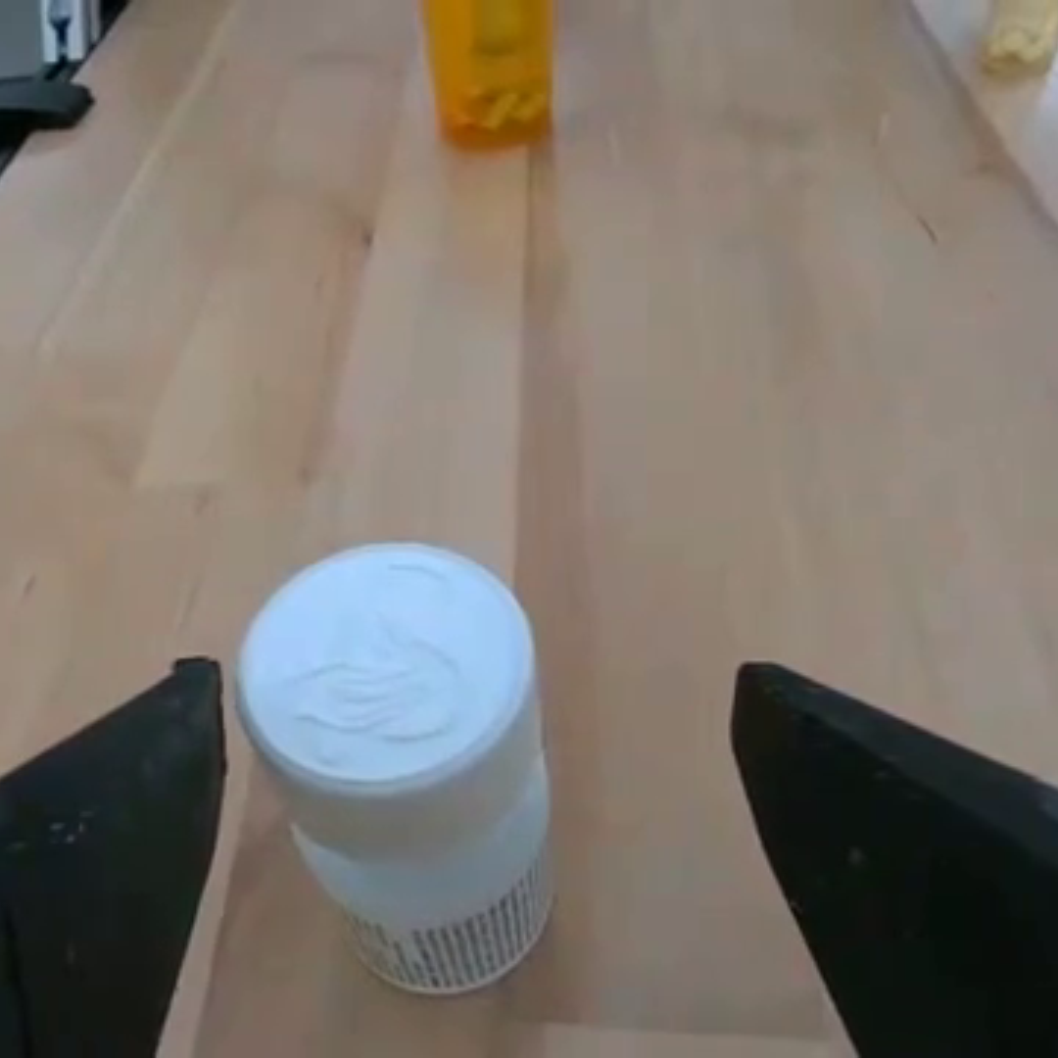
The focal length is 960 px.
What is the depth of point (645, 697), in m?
0.17
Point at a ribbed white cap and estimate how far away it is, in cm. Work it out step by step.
Position in the image: (389, 648)
Edges: (389, 545), (389, 856)
Span in pixels = 856 − 545 = 311 px
True span ≈ 3.5 cm
Distance = focal length × true span / span in pixels = 960 × 3.5 / 311 = 10.8 cm
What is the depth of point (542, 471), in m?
0.21
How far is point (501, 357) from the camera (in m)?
0.24
